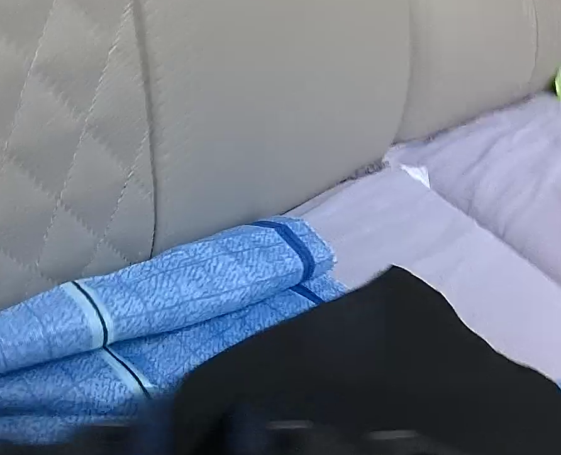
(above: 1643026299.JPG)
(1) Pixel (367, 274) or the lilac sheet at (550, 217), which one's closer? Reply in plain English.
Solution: The closer one is pixel (367, 274).
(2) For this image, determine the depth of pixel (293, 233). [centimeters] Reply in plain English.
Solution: 21.6 centimeters from the camera.
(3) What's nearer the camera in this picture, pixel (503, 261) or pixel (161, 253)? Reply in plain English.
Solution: The closer one is pixel (161, 253).
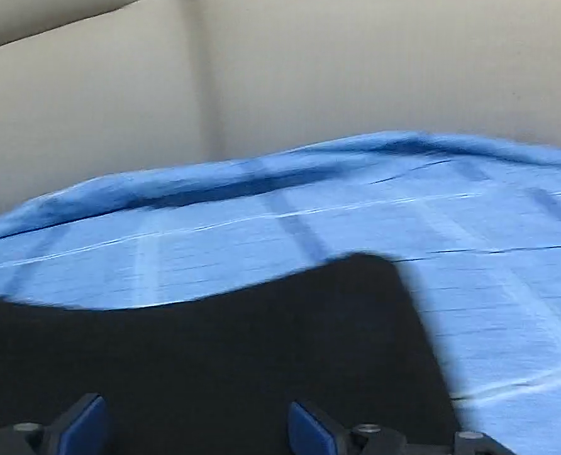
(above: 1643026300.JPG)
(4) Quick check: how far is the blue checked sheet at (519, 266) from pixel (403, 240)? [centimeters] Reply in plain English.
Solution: approx 7.7 centimeters
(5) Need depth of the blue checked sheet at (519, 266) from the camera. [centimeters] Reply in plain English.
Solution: The blue checked sheet at (519, 266) sits about 25.9 centimeters away.
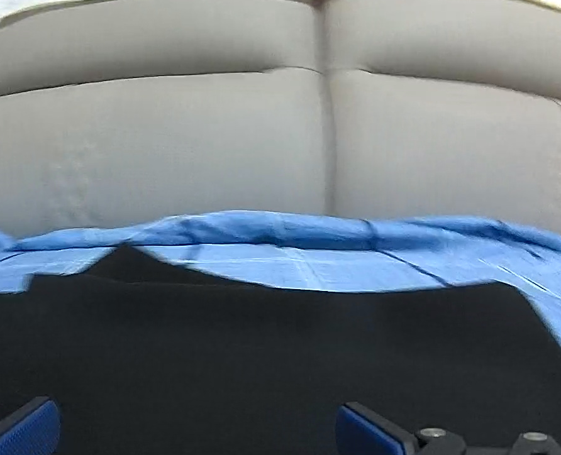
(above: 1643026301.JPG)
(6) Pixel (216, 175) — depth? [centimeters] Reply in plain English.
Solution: Roughly 57.2 centimeters.
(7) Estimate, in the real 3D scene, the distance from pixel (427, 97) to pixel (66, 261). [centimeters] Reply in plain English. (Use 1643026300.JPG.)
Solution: Looks like 39.8 centimeters.
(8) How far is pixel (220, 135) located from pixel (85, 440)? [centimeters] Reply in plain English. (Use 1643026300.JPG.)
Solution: My estimate is 44.0 centimeters.
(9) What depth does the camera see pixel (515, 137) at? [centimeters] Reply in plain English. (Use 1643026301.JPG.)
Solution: It's roughly 58.5 centimeters from the lens.
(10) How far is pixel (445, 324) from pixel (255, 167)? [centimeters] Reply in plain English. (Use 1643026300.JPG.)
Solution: Roughly 28.0 centimeters in a straight line.
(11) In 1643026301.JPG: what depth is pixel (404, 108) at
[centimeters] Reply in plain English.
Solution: About 60.3 centimeters.
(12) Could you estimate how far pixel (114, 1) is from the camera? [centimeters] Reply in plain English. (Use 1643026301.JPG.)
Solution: Close to 60.4 centimeters.
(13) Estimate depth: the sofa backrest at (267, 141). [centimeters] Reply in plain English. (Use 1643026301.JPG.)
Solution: Roughly 58.7 centimeters.
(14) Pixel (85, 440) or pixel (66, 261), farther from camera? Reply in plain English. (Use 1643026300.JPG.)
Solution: That would be pixel (66, 261).
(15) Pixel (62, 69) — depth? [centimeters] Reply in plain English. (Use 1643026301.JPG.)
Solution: 60.1 centimeters from the camera.
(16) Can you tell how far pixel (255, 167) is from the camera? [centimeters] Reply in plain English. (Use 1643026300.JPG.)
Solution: The camera is 45.3 centimeters from pixel (255, 167).
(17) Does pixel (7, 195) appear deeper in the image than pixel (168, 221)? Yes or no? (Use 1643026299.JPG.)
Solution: no
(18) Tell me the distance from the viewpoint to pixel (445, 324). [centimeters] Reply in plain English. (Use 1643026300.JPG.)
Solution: About 21.4 centimeters.
